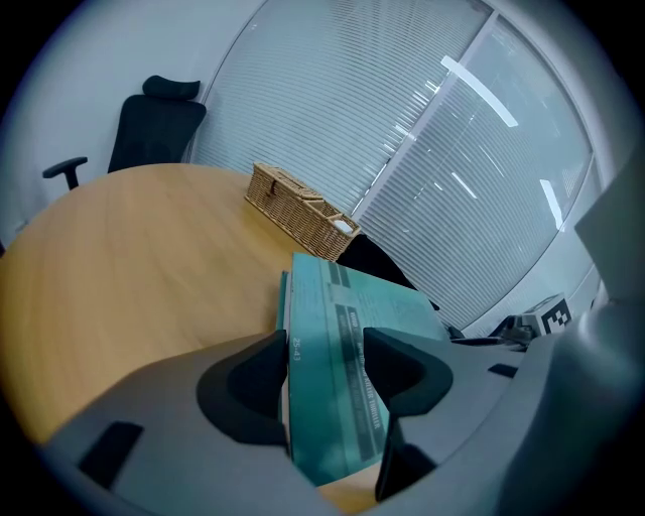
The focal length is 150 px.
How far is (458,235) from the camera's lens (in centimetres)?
56.5

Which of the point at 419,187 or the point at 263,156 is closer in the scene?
the point at 419,187

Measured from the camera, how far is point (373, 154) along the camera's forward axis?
50.9 cm

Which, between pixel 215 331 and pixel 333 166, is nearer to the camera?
pixel 215 331

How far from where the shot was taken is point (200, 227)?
219mm

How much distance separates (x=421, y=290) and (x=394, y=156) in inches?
26.42

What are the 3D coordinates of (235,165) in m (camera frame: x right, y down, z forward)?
(-0.437, -0.458, 0.629)

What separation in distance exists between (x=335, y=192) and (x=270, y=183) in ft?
1.171

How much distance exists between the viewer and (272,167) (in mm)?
361

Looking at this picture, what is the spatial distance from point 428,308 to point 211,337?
25.1cm

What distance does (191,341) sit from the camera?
4.47 inches

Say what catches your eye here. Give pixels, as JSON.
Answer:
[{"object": "cover", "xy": [343, 303]}]

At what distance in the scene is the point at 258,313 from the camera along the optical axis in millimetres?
178

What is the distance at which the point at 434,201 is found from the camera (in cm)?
53.5

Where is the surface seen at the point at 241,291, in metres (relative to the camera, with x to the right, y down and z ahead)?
(-0.109, 0.046, 0.187)

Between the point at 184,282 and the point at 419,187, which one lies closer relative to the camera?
the point at 184,282

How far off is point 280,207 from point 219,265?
0.193 meters

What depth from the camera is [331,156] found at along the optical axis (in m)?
0.545
